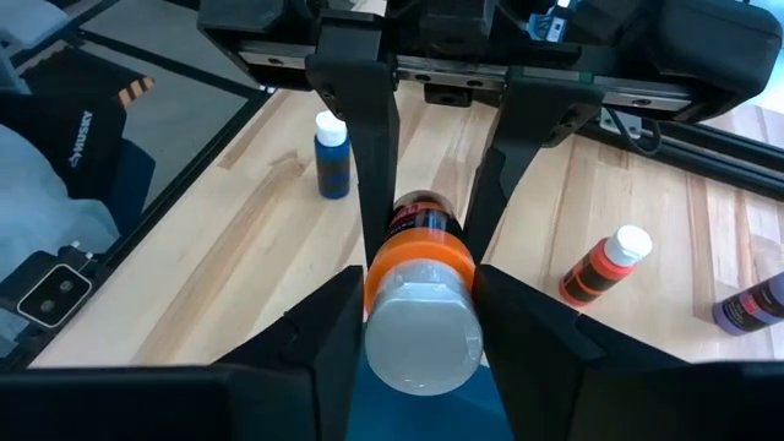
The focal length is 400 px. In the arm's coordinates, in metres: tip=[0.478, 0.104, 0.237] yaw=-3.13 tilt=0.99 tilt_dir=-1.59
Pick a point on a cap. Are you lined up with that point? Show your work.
Cap: at (423, 332)
Where the gripper would land if lowered vertically: (429, 285)
Offset right in the picture ~ -0.003 m
Offset up in the picture ~ -0.018 m
Picture right, in the arm's axes = (cos(yaw), sin(yaw)) = (cos(-3.13), sin(-3.13)) = (-1.000, -0.012)
Picture up, in the arm's axes = (-sin(yaw), cos(yaw)) = (0.012, -1.000)
Move = offset right * picture right + offset up * picture up = -0.003 * (-1.000, -0.012) + (-0.018) * (0.012, -1.000) = (0.003, 0.018) m
Goal = tip + move = (0.478, 0.104) + (0.003, 0.018) = (0.481, 0.122) m
Distance to move = sqrt(0.003**2 + 0.018**2) = 0.018 m
Lined up (within 0.02 m)? 0.018 < 0.02, so yes
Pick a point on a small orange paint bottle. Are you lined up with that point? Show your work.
Small orange paint bottle: at (605, 265)
Where the gripper would land if lowered vertically: (429, 285)
Offset right in the picture ~ 0.169 m
Offset up in the picture ~ 0.108 m
Picture right, in the arm's axes = (cos(yaw), sin(yaw)) = (cos(-3.13), sin(-3.13)) = (-1.000, -0.012)
Picture up, in the arm's axes = (-sin(yaw), cos(yaw)) = (0.012, -1.000)
Move = offset right * picture right + offset up * picture up = 0.169 * (-1.000, -0.012) + 0.108 * (0.012, -1.000) = (-0.168, -0.110) m
Goal = tip + move = (0.478, 0.104) + (-0.168, -0.110) = (0.310, -0.006) m
Distance to move = sqrt((-0.168)**2 + (-0.110)**2) = 0.201 m
Lined up (within 0.02 m)? 0.201 >= 0.02, so no
